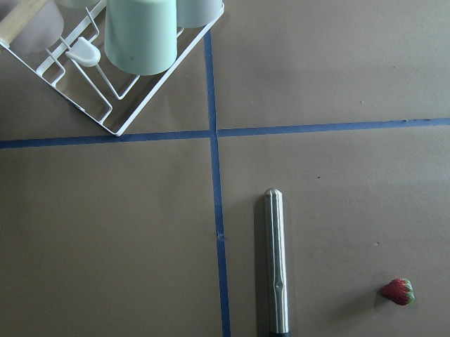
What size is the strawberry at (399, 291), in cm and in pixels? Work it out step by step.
Physical span ≈ 3.3 cm
Edge pixels: (385, 296), (412, 288)
Span in pixels = √((412 - 385)² + (296 - 288)²) = 28 px
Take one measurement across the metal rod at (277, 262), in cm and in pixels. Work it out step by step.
Physical span ≈ 2.1 cm
Edge pixels: (268, 263), (285, 262)
Span in pixels = √((285 - 268)² + (263 - 262)²) = 17 px
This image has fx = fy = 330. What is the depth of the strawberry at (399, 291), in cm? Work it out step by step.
Depth = focal length × physical span / span in pixels = 330 × 3.3 / 28 = 38.9 cm
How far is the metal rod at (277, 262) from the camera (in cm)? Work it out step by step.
Depth = focal length × physical span / span in pixels = 330 × 2.1 / 17 = 40.8 cm
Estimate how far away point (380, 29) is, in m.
0.46
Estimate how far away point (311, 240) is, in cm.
42.3
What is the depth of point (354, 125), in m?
0.44
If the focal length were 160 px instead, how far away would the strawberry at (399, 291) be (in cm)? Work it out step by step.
Depth = focal length × physical span / span in pixels = 160 × 3.3 / 28 = 18.9 cm
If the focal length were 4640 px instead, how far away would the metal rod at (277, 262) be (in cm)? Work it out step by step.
Depth = focal length × physical span / span in pixels = 4640 × 2.1 / 17 = 573.2 cm
